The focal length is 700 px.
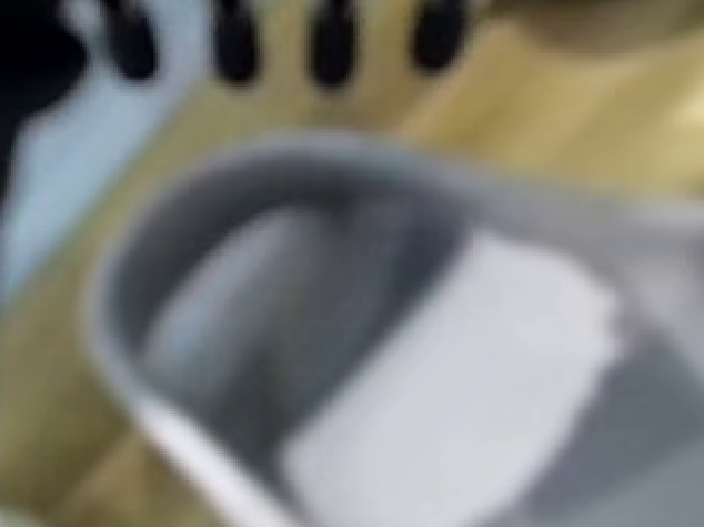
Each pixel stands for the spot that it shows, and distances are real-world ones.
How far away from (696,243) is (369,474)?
0.271 feet

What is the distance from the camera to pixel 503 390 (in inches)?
6.13

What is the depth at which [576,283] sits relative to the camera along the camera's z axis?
15.5 cm

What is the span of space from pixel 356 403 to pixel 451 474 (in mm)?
32

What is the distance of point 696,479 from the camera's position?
0.128m

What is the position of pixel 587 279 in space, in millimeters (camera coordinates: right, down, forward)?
(49, 3, 153)

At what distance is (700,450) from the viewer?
0.426ft

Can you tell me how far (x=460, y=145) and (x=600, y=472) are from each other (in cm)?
12.8

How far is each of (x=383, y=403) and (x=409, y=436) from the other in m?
0.012

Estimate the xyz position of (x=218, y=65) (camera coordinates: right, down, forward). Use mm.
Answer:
(-31, -46, 159)

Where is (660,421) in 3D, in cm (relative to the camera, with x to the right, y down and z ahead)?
(5.5, 2.8, 13.6)

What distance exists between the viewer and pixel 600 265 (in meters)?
0.151

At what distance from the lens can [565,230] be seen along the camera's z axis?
15.6cm

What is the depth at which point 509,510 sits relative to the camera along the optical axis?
14.2 cm

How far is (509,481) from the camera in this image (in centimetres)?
14.5

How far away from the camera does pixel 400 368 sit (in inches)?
6.81
